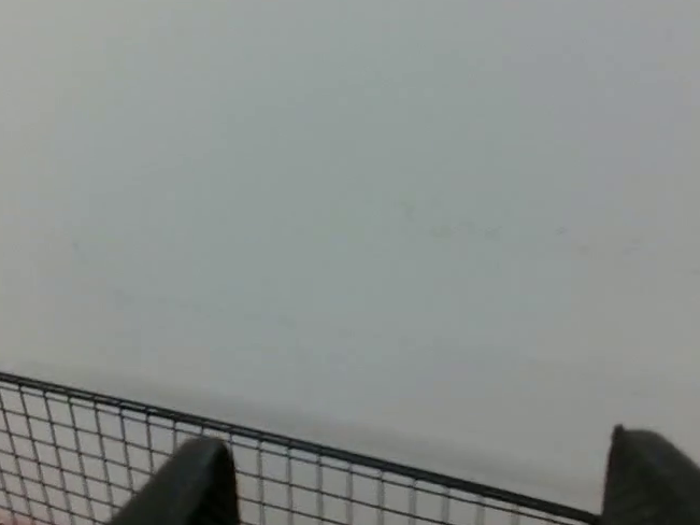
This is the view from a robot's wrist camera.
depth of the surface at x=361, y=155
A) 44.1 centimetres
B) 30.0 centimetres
A) 44.1 centimetres
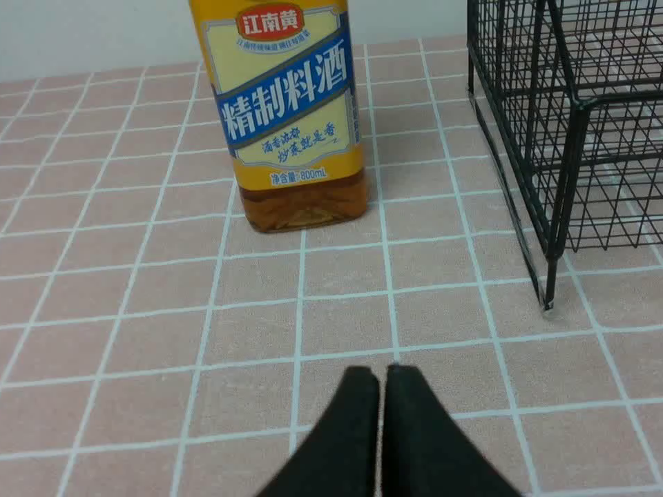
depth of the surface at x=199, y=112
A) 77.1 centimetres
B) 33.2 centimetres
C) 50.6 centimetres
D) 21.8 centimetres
C) 50.6 centimetres
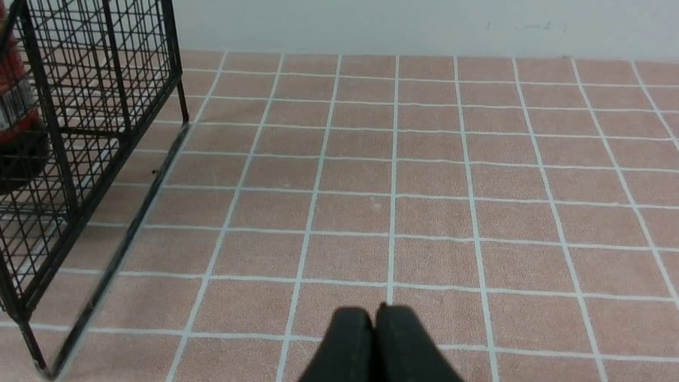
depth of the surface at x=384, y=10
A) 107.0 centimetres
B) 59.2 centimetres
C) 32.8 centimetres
B) 59.2 centimetres
